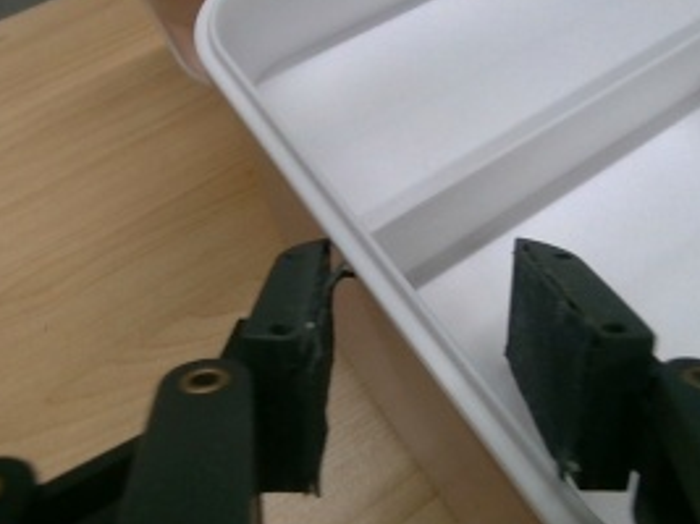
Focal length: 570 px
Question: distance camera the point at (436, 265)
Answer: 0.117 m

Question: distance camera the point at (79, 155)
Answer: 0.282 m

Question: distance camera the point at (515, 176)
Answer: 0.117 m

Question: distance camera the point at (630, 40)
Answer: 0.155 m

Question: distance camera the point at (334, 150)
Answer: 0.137 m

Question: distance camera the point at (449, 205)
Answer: 0.110 m

